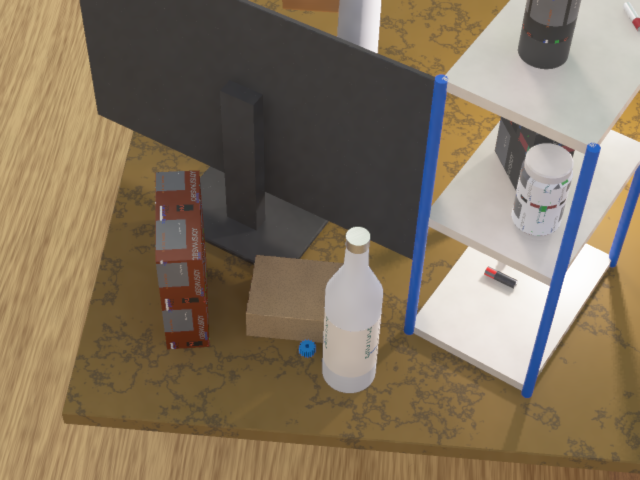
Q: Depth reading at pixel 416,46?
A: 2.24 m
Q: Say the depth of the box at 288,298.
A: 1.81 m
Q: hey which is further back, the battery at 500,277 or pixel 602,26
A: the battery at 500,277
Q: what is distance of pixel 348,338 to the camera
A: 1.67 m
Q: Distance from the battery at 500,277 to pixel 189,164?
A: 0.54 m
Q: How much distance separates the camera from the monitor at 267,119?
A: 1.79 m
